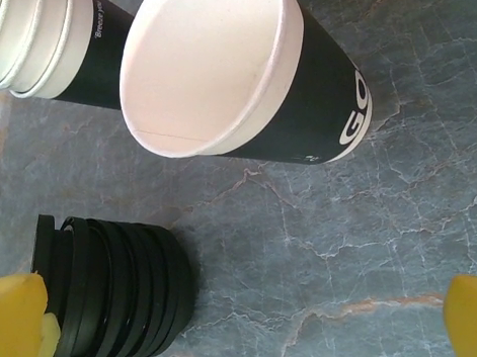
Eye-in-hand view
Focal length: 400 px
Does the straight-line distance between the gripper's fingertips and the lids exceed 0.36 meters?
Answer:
No
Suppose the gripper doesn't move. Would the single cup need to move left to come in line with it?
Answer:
No
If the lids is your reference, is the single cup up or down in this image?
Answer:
Up
